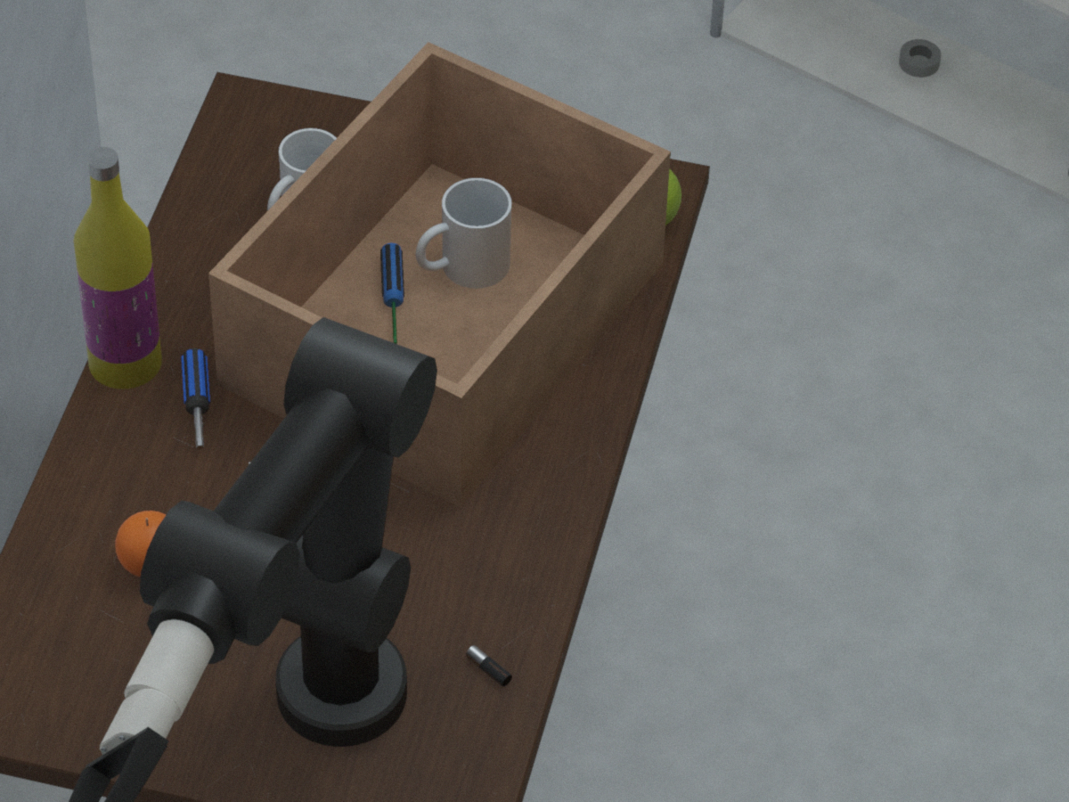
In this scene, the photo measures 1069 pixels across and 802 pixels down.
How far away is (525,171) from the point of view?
11.709ft

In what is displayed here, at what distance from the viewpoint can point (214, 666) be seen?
10.523 ft

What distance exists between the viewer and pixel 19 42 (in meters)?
3.53

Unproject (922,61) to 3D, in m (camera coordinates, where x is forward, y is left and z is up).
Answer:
(4.702, -0.550, 0.481)

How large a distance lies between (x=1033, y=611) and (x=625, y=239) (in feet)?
3.08

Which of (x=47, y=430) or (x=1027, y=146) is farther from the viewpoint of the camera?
(x=1027, y=146)

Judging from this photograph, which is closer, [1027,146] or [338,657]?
[338,657]

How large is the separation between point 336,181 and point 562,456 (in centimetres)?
37.5

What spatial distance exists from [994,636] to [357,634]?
127.6 centimetres

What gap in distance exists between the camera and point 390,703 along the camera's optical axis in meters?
3.14

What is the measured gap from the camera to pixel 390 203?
3.60m

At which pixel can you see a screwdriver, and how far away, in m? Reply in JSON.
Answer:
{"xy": [196, 388], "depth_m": 3.403}

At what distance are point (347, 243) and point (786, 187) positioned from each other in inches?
45.27

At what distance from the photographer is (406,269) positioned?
3.55 meters

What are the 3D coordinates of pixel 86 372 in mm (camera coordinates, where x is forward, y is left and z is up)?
(3447, 465, 29)

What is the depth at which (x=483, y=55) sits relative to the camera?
470.6cm

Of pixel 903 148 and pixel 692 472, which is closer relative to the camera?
pixel 692 472

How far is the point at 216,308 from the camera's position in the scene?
3346mm
